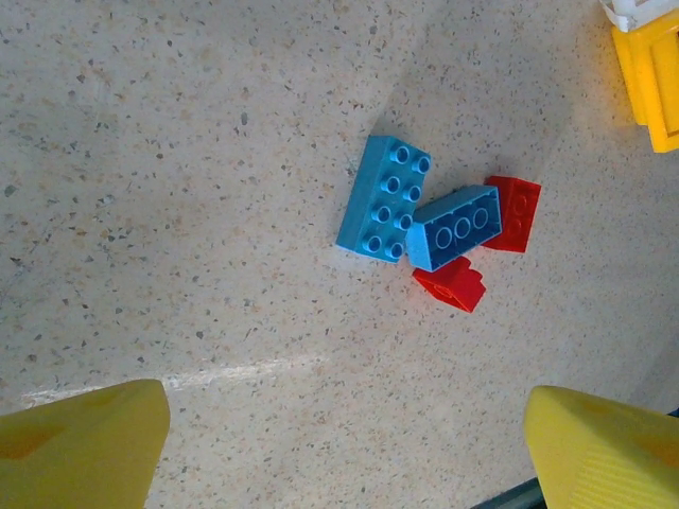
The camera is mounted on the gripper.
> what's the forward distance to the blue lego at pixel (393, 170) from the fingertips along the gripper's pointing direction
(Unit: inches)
5.7 in.
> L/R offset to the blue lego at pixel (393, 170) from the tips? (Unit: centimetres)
Right by 2.4 cm.
